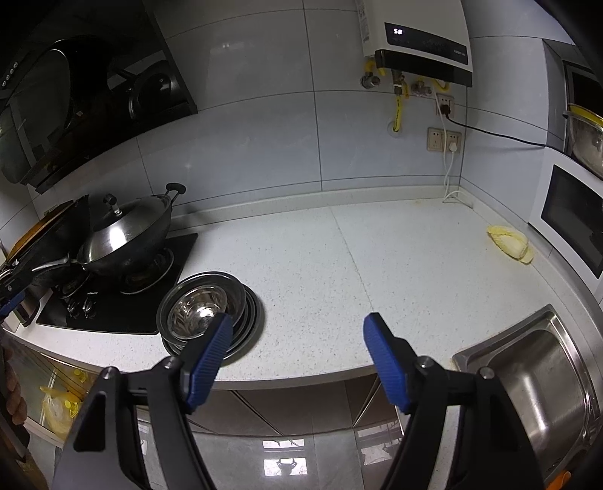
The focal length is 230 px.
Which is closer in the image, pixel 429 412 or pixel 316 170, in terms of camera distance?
pixel 429 412

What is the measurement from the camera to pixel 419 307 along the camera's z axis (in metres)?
0.40

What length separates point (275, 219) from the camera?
72.9 centimetres

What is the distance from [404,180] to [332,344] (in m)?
0.65

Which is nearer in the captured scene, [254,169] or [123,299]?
[123,299]

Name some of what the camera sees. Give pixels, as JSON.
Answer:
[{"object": "steel sink", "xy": [535, 377]}]

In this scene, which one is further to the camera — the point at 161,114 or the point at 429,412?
the point at 161,114

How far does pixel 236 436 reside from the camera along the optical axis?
0.79 metres

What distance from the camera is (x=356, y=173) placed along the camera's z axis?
724 millimetres

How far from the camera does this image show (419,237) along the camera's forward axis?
58.0 cm

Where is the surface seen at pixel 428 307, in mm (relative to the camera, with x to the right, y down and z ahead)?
(252, 104, 395)

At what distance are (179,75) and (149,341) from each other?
2.178ft

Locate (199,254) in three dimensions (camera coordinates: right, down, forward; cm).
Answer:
(-28.7, 0.1, 62.2)

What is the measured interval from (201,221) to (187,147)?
0.27 m

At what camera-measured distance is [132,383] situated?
0.06m

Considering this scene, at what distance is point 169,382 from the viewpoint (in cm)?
6.2

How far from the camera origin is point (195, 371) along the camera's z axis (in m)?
0.07

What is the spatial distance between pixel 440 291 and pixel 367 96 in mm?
587
